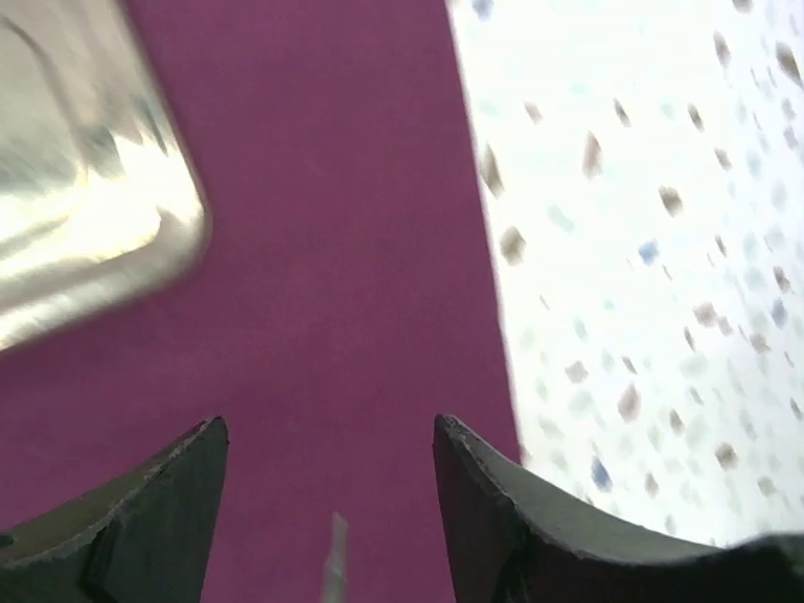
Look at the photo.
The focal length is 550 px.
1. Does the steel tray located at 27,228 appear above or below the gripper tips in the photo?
above
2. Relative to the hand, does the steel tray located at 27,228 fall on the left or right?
left
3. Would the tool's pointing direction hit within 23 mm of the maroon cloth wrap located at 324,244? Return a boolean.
false
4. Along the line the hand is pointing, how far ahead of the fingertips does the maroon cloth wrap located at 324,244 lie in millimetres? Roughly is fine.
143 mm
